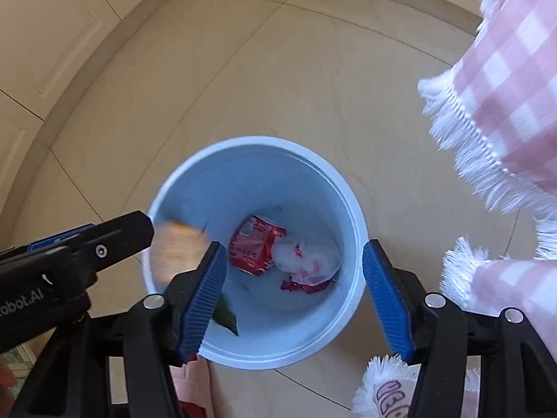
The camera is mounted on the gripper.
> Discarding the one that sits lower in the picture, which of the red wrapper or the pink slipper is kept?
The red wrapper.
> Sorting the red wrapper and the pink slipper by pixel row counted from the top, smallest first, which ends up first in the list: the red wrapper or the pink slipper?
The red wrapper.
